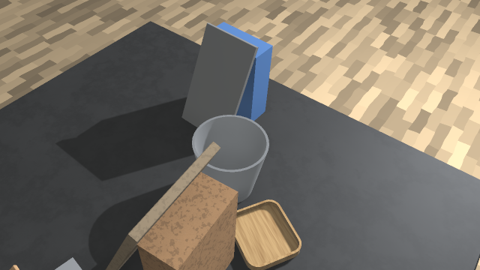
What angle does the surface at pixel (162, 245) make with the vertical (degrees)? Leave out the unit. 90
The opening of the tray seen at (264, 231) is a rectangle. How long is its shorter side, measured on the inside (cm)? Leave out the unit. 6.3
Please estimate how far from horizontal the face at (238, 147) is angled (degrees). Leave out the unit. 80
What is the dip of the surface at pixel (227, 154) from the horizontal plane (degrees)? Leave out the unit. 80
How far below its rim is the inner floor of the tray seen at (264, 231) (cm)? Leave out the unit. 0.8
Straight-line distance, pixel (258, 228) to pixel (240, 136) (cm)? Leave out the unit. 11.5
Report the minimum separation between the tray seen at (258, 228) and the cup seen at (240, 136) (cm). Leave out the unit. 1.4
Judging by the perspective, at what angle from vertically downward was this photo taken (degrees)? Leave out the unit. 43
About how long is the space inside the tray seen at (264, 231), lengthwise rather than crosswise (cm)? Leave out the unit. 7.1
